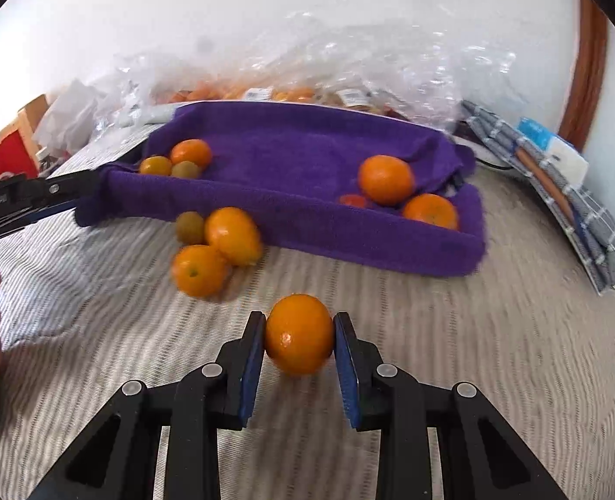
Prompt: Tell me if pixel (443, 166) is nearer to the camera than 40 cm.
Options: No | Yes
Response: Yes

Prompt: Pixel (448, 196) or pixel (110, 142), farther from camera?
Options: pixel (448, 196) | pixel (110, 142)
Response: pixel (110, 142)

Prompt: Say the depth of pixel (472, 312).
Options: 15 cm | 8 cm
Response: 15 cm

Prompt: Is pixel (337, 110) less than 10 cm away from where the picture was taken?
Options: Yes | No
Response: No

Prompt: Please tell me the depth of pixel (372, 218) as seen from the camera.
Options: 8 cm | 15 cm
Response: 15 cm

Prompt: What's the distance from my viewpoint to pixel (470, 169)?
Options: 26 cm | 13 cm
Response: 26 cm

